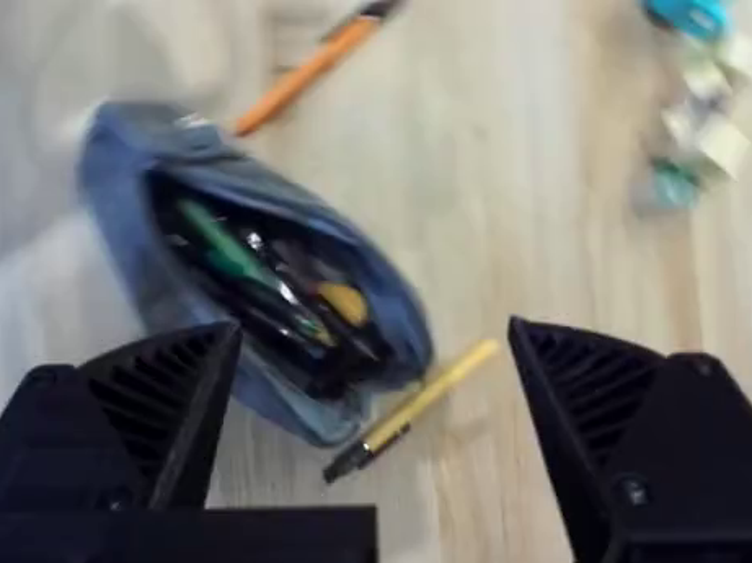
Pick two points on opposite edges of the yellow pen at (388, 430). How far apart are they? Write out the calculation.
Actual span ≈ 14.6 cm
Endpoints: (326, 481), (497, 343)
Span in the image = sqrt((497 - 326)^2 + (481 - 343)^2) = 220 px
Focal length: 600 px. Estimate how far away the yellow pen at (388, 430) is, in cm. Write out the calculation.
Depth = focal length * actual span / span in the image = 600 * 14.6 / 220 = 39.8 cm
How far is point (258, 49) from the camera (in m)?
0.378
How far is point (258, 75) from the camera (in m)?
0.378
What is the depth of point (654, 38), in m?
0.454
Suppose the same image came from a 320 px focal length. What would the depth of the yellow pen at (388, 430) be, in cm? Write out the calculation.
Depth = focal length * actual span / span in the image = 320 * 14.6 / 220 = 21.2 cm
